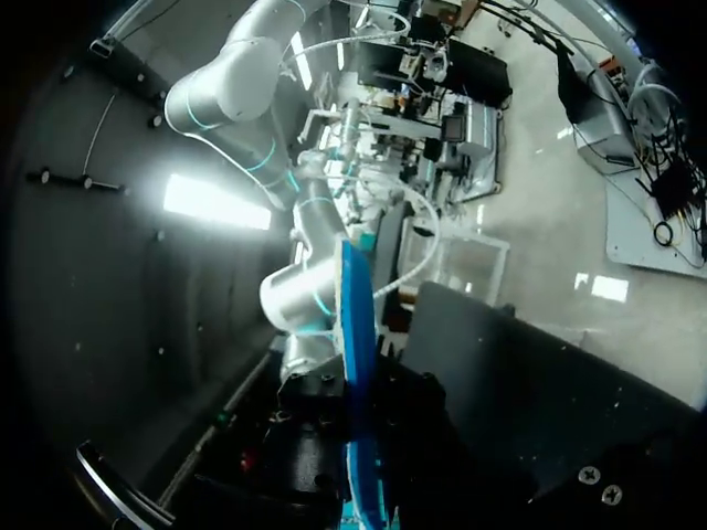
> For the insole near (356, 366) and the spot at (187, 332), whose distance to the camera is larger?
the spot at (187, 332)
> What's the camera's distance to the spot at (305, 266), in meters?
approximately 0.345 meters
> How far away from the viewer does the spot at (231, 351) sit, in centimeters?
approximately 394.7 centimeters
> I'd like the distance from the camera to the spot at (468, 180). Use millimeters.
approximately 1744 millimeters
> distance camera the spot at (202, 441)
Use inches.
approximately 95.5 inches
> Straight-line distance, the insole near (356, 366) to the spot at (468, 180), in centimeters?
approximately 207.2 centimeters
